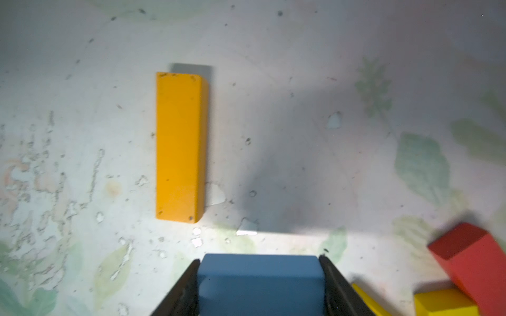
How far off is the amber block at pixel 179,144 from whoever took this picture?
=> Looks like 0.114 m.
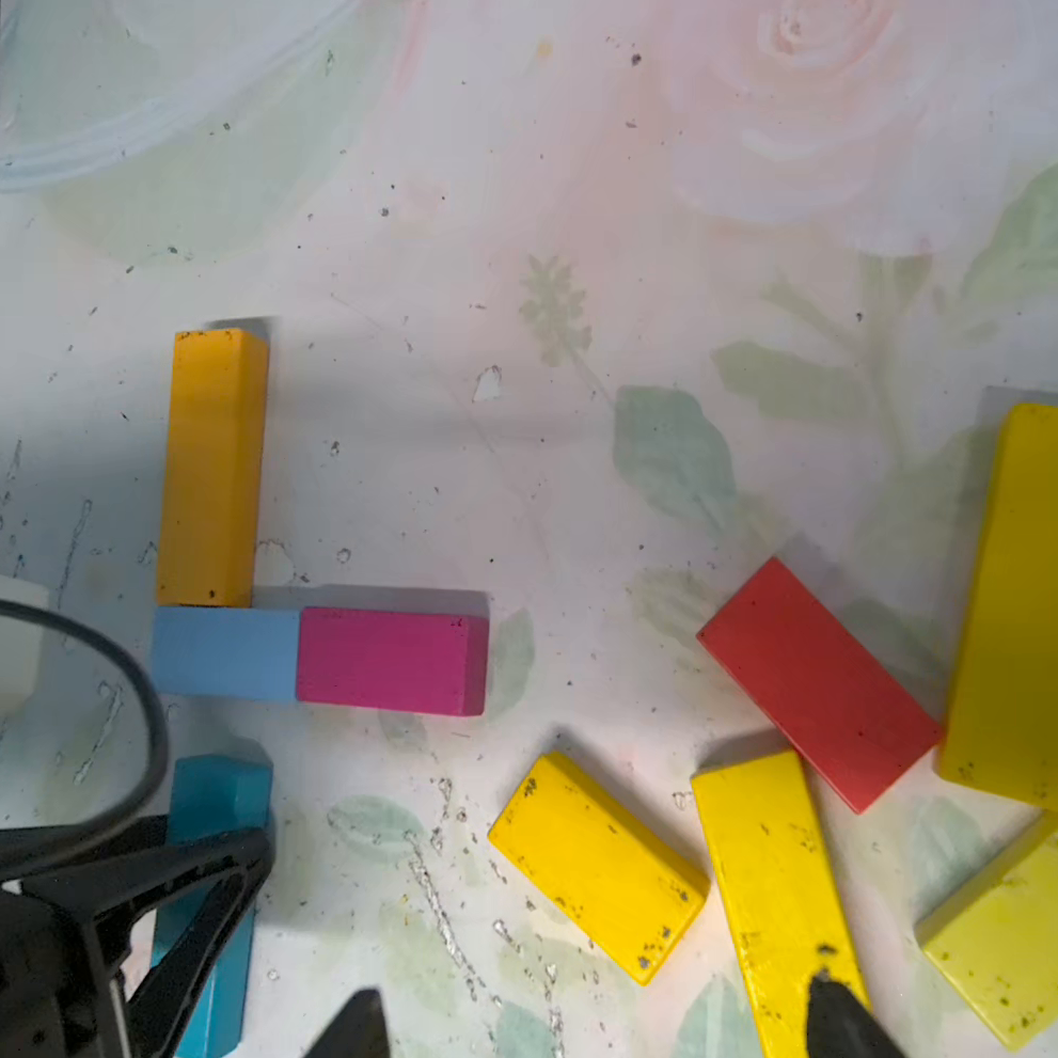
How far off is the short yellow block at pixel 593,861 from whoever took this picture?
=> Looks like 0.204 m.
